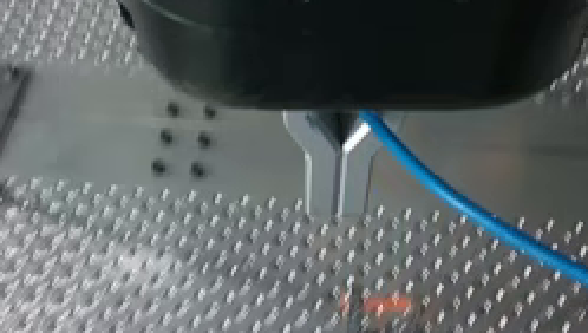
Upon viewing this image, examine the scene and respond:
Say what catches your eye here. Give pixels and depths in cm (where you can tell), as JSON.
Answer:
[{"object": "orange clip", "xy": [376, 308], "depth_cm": 48.2}, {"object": "blue cable", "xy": [541, 258]}]

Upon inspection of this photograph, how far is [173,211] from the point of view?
0.530m

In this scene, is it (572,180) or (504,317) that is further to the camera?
(572,180)

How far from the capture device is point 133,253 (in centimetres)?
50.7

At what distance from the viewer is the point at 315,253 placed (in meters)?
0.508

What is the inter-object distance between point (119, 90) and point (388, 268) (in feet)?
0.884

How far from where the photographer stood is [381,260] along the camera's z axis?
1.662 ft

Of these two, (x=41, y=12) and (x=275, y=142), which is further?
(x=41, y=12)

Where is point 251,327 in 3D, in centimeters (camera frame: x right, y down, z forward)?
(-2.8, 10.6, 47.4)

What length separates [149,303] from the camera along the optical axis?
19.09 inches

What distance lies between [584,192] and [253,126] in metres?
0.256

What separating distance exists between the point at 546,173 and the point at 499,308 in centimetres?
12.4

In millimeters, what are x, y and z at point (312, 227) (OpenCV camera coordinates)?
(14, 44, 519)

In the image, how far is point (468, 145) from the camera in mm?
564

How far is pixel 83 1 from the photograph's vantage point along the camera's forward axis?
2.185 ft

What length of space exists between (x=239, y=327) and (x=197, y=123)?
0.587 feet

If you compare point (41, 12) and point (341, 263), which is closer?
point (341, 263)

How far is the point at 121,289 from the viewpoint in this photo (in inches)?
19.34
